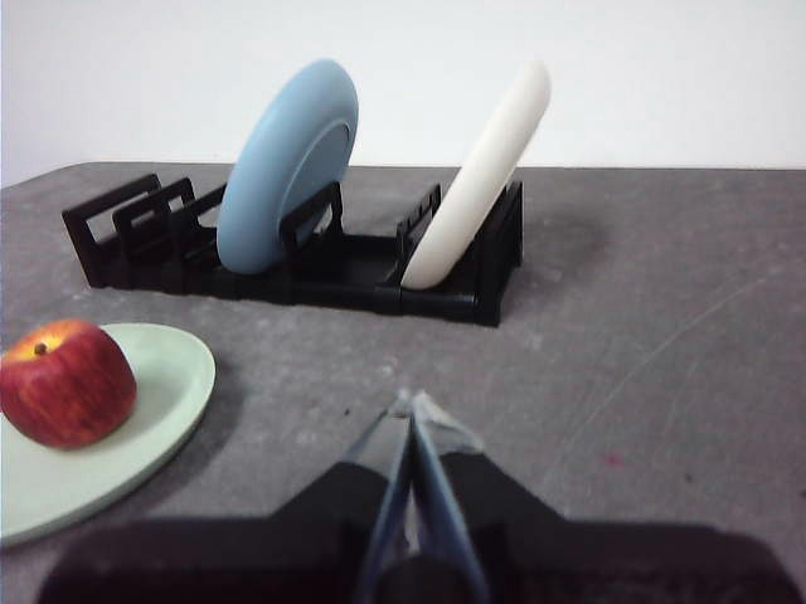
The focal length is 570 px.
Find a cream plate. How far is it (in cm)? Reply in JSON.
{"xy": [485, 170], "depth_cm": 35.3}
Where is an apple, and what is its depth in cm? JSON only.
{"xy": [67, 384], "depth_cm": 31.5}
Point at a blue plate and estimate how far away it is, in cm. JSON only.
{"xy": [291, 165], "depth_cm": 41.7}
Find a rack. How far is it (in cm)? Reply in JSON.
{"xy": [341, 269], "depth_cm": 53.0}
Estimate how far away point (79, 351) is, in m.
0.325
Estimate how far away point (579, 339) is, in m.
0.407
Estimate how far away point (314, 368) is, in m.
0.406
